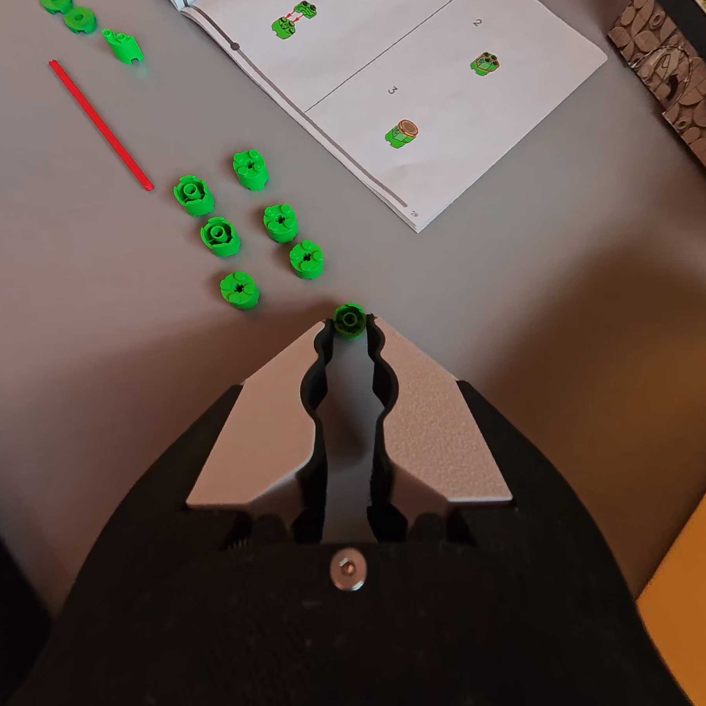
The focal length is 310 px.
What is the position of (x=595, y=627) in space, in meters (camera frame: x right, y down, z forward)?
(0.036, 0.041, 0.047)

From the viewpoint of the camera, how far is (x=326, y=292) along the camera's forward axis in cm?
16.0

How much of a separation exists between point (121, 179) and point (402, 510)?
0.206 metres

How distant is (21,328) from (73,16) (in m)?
0.181

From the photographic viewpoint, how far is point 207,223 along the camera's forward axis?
6.39 inches

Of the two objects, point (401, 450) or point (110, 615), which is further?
point (401, 450)

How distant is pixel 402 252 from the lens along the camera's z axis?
0.543 ft

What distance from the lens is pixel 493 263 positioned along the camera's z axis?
167 millimetres

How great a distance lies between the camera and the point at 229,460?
73 mm

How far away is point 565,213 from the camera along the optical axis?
174 millimetres

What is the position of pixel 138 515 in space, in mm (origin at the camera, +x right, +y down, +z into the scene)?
(-42, 32, 62)

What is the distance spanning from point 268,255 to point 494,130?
150mm

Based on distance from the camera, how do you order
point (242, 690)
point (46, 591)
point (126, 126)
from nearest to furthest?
point (242, 690), point (46, 591), point (126, 126)

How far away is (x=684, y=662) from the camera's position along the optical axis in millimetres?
111

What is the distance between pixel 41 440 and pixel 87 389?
28mm

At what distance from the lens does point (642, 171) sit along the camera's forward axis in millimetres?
181

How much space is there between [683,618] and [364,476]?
132mm

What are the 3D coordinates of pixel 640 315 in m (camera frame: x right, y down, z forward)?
(0.153, -0.020, 0.166)

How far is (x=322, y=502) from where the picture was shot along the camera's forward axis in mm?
141

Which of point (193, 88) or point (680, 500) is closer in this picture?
point (680, 500)

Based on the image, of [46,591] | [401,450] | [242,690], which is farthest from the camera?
[46,591]

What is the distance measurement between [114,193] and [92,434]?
0.399 feet

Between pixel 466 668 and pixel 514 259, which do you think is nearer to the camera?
pixel 466 668
